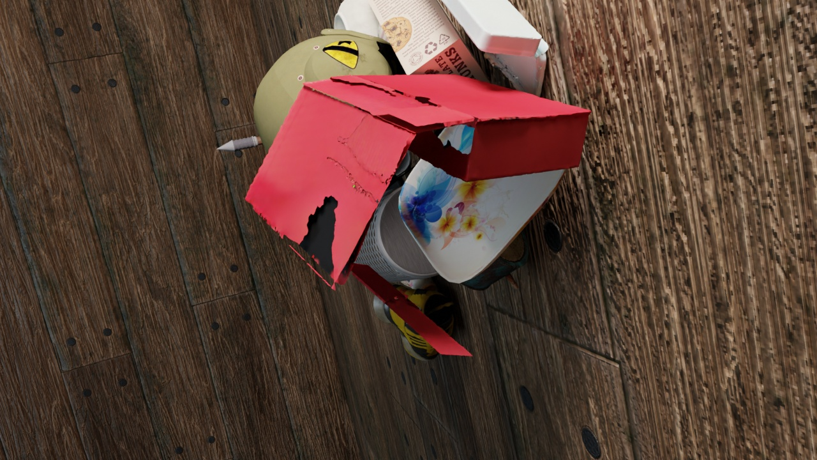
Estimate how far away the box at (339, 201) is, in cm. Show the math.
Edges: (581, 107), (439, 354)
Real span ≈ 24.8 cm
Span in the image = √((581 - 439)² + (354 - 107)²) = 285 px
Focal length ≈ 590 px
Depth = focal length · real span / span in the image = 590 · 24.8 / 285 = 51.3 cm
